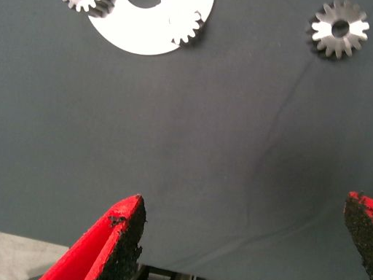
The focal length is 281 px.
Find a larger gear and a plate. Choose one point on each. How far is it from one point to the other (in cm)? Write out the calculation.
Larger gear: at (339, 28), depth ≈ 25.9 cm
Plate: at (153, 30), depth ≈ 27.8 cm
Difference across the image ≈ 17.7 cm
Depth difference = 27.8 − 25.9 = 1.9 cm
Straight-line distance = √(difference across the image² + depth difference²) = √(17.7² + 1.9²) = 17.8 cm
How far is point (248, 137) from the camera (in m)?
0.30
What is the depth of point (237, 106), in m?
0.29
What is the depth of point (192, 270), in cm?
31.9
